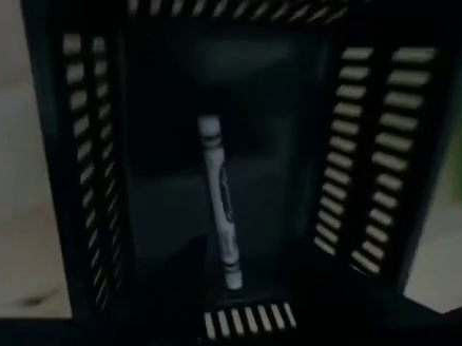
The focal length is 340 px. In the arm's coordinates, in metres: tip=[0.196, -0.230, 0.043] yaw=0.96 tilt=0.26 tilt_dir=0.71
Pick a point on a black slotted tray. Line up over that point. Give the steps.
Black slotted tray: at (78, 158)
Going straight down, the gripper lands at: (213, 195)
Gap right in the image ≈ -0.047 m
Gap up in the image ≈ 0.033 m
Image right, in the arm's axes = (cos(yaw), sin(yaw)) = (cos(0.96), sin(0.96)) = (0.574, 0.819)
Image up, in the arm's axes = (-sin(yaw), cos(yaw)) = (-0.819, 0.574)
Move = gap right × image right + gap up × image up = -0.047 × (0.574, 0.819) + 0.033 × (-0.819, 0.574) = (-0.054, -0.020) m
New position = tip + move = (0.196, -0.230) + (-0.054, -0.020) = (0.142, -0.250) m
Length of the move = √((-0.054)² + (-0.020)²) = 0.058 m
Lined up already (within 0.02 m)? 0.058 ≥ 0.02, so no
